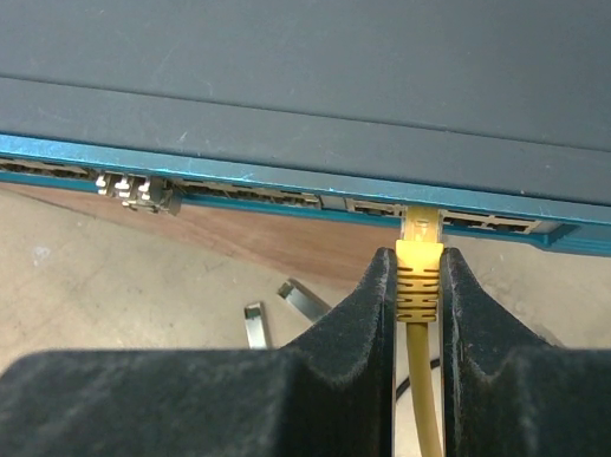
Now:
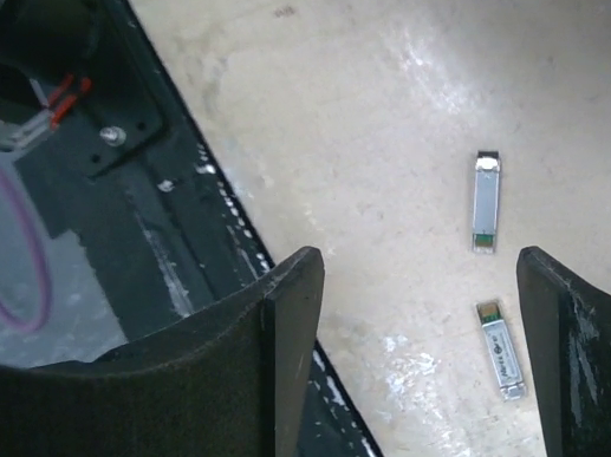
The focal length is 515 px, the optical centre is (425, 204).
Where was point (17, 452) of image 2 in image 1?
on the gripper
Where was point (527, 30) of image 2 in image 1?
[151, 307]
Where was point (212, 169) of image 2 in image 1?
out of view
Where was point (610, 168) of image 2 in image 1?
hidden
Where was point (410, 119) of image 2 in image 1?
hidden
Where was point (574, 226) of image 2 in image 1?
hidden
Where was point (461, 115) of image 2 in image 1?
hidden
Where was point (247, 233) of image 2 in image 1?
out of view
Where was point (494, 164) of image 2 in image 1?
hidden
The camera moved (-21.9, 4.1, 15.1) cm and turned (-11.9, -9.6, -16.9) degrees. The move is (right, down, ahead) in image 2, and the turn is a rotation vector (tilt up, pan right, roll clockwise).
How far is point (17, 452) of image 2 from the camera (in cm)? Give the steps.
In image 1: it moves with the camera, so can't triangulate
Estimated depth ≈ 4.0 cm
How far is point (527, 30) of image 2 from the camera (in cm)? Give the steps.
In image 1: (151, 307)
Lens distortion: small
Without the rotation = (151, 307) rotated by (11.9, 9.6, 16.9) degrees = (252, 131)
Parallax in x = 252 − 527 = -275 px
Pixels from centre = 252 − 425 = -173 px
Depth = (focal length × move right − pixels from centre × move ahead) ÷ parallax = (515 × (-21.9) − (-173) × 15.1) ÷ (-275) = (-11278.5 − (-2612.3)) ÷ (-275) = -8666.2 ÷ (-275) = 31.5 cm
